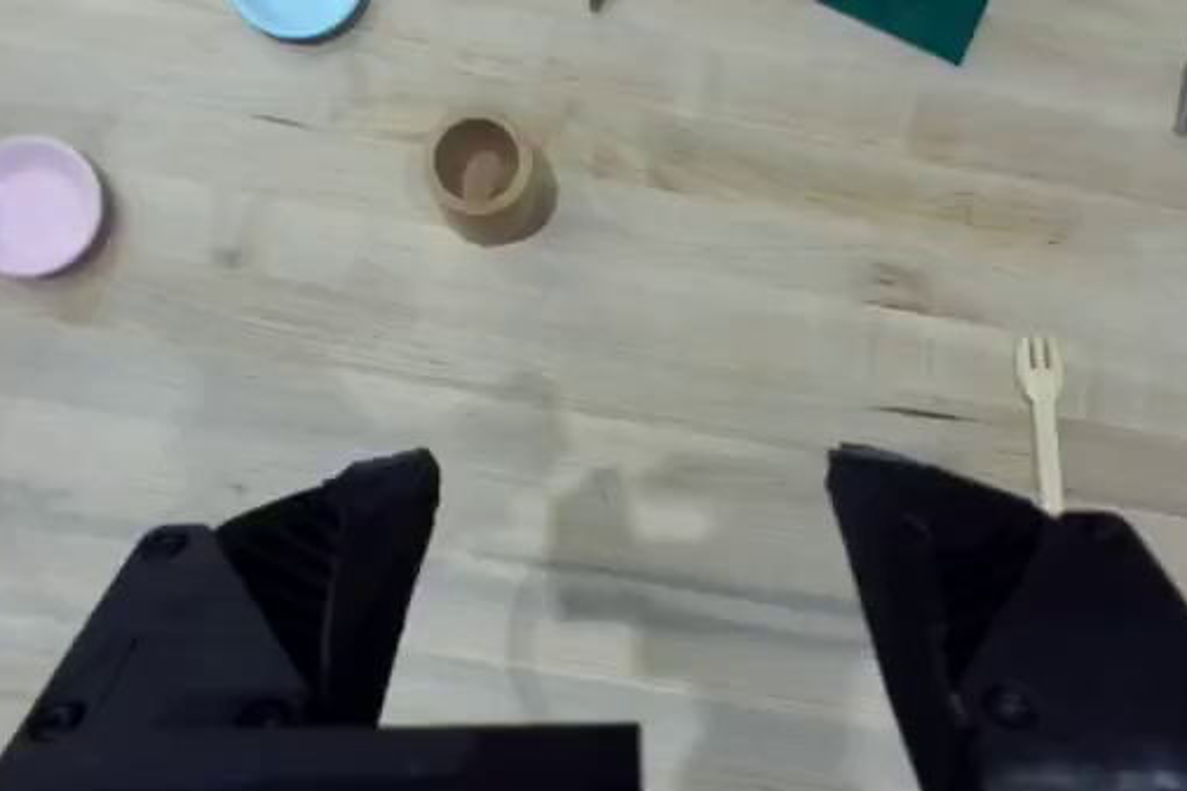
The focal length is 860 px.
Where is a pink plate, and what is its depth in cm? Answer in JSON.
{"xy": [26, 205], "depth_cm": 47.8}
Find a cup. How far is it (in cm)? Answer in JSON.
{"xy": [482, 174], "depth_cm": 46.7}
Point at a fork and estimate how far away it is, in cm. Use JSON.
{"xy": [1040, 423], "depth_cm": 49.2}
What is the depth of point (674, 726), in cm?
47.3
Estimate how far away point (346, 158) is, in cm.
49.2
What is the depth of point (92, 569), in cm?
46.7
